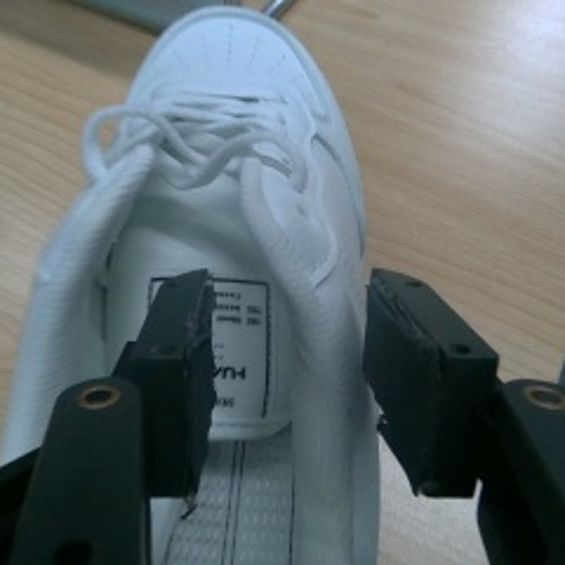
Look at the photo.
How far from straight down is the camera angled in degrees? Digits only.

30

